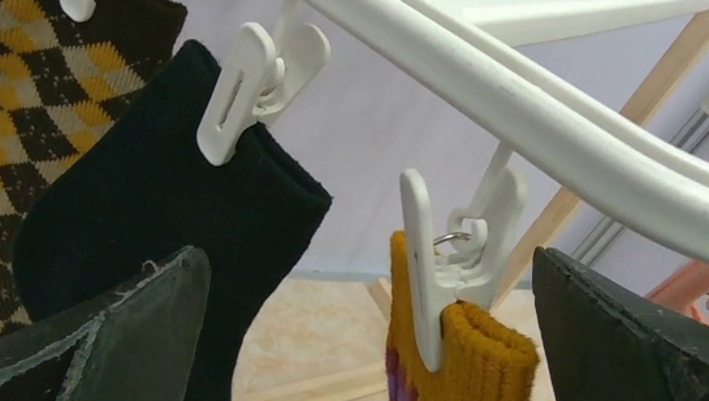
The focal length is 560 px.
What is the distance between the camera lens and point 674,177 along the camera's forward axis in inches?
3.98

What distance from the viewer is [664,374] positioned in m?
0.081

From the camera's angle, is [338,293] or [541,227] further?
[338,293]

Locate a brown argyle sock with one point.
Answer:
(1, 137)

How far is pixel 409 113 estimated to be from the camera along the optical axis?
64.8 centimetres

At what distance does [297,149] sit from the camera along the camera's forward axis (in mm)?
623

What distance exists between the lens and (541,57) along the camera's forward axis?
654mm

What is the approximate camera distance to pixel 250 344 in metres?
0.600

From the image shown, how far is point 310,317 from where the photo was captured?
0.667 m

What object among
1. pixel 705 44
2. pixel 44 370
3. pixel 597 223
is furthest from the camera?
pixel 597 223

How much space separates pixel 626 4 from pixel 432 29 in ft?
0.483

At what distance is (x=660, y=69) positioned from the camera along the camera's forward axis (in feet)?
1.527

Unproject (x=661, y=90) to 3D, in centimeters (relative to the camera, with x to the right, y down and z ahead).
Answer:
(26.0, -9.3, 46.6)

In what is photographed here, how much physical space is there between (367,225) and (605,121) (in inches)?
25.37

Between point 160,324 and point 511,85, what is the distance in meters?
0.087

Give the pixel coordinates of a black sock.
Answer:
(159, 228)

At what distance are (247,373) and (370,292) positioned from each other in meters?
0.229

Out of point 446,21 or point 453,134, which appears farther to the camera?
point 453,134

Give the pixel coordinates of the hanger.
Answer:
[536,70]

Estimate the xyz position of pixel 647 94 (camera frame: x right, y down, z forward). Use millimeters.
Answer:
(252, -91, 475)
